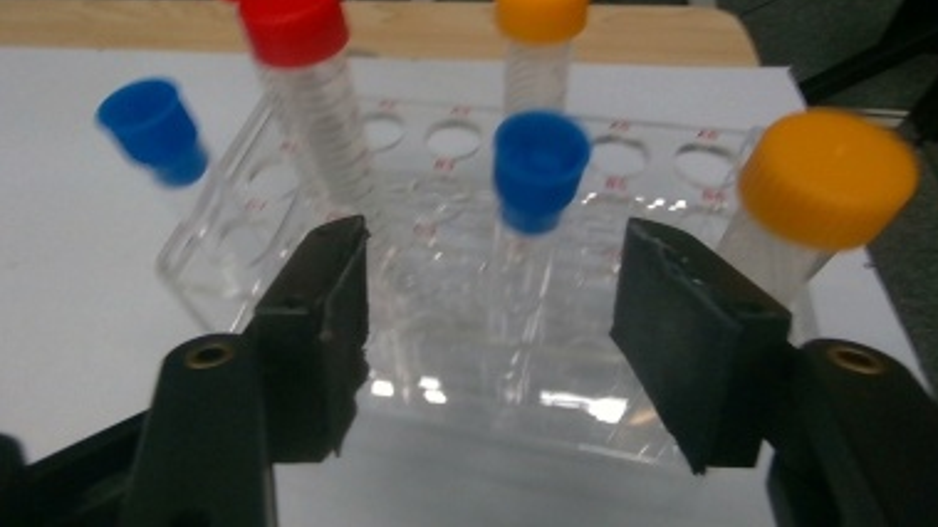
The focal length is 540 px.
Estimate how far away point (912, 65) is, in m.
1.212
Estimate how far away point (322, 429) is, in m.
0.075
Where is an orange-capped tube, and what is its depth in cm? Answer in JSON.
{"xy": [830, 179], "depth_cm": 7.6}
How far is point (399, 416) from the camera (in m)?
0.180
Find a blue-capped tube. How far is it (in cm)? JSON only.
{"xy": [540, 167], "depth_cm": 9.0}
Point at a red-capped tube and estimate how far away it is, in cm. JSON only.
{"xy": [293, 18], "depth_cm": 10.3}
